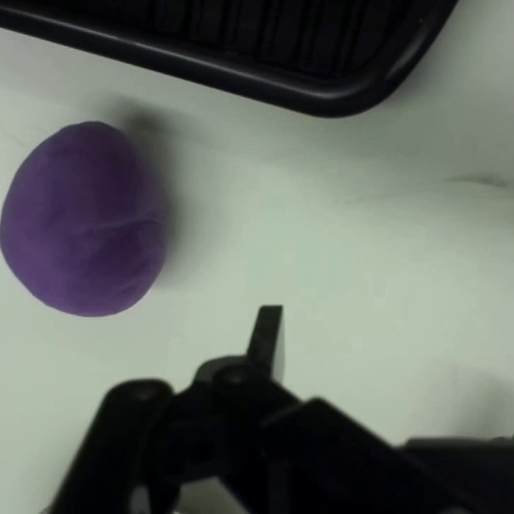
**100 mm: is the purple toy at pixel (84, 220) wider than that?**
No.

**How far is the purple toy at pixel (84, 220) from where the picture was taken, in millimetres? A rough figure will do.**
I'd say 207 mm.

